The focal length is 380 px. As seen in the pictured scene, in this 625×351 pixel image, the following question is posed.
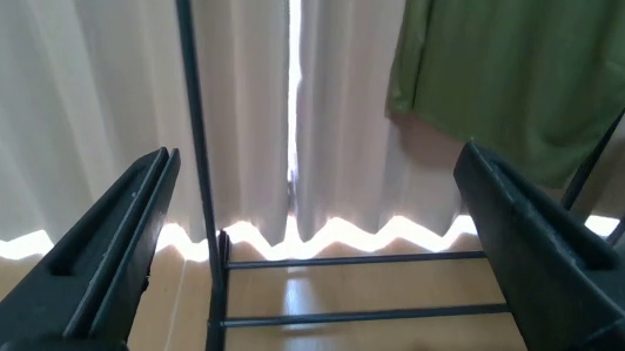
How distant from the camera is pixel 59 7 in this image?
2.087ft

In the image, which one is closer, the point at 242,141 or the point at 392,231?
the point at 242,141

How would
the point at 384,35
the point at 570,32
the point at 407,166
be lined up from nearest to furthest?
the point at 570,32 → the point at 384,35 → the point at 407,166

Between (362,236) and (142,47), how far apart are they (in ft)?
2.288

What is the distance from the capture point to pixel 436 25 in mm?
665

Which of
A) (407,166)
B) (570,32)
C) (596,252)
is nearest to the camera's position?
(596,252)

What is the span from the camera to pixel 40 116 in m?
0.783

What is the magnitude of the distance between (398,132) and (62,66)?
702 mm

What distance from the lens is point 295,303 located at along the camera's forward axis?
0.895 metres

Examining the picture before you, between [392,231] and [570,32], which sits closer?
[570,32]

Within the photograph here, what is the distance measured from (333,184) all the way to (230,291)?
1.171 ft

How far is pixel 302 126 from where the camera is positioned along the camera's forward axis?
32.90 inches

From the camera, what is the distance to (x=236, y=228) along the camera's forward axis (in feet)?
3.371

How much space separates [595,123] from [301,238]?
659mm

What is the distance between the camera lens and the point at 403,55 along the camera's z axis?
726 mm

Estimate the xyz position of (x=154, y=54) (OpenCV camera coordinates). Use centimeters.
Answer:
(-31.5, -24.1, 74.8)

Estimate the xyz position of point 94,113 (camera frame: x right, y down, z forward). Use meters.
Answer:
(-0.445, -0.128, 0.759)

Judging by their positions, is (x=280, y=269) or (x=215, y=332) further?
(x=280, y=269)

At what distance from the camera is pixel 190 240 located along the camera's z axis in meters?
0.992

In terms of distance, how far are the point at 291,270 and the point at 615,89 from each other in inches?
28.18

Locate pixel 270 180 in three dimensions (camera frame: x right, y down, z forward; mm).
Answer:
(-101, 10, 913)

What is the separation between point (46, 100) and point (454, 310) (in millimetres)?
996

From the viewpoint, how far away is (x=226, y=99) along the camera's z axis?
2.630 ft
